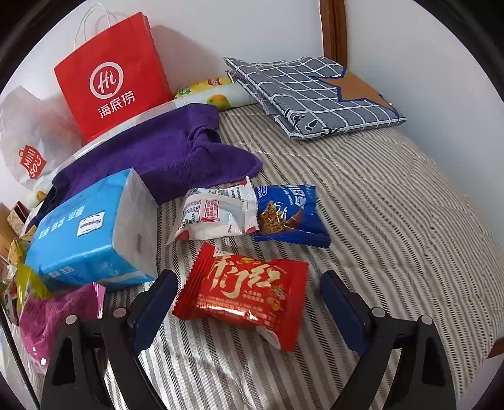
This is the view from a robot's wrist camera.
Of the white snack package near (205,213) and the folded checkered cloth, the white snack package is less tall.
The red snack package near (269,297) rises 24 millimetres from the bed.
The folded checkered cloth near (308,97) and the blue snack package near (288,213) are 227 millimetres apart.
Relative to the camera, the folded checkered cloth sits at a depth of 251 millimetres.
